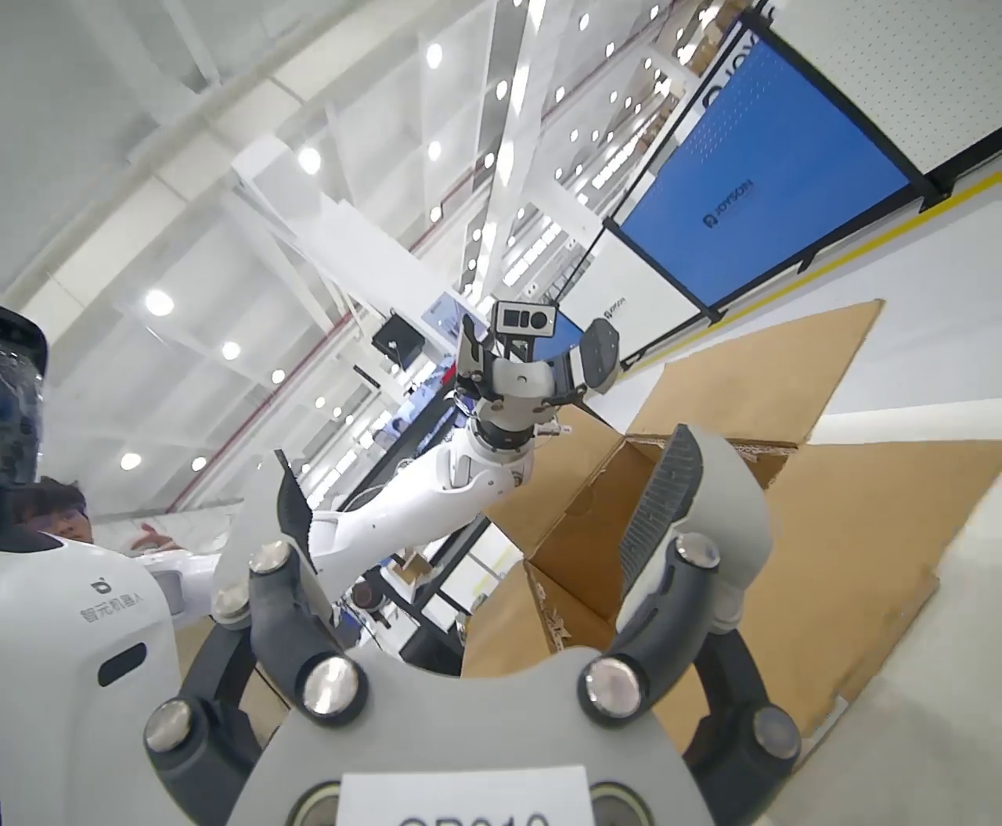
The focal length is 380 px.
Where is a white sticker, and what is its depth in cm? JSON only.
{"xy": [462, 798], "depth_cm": 5.1}
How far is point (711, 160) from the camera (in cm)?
205.3
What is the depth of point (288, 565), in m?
0.08
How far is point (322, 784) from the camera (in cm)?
5.3
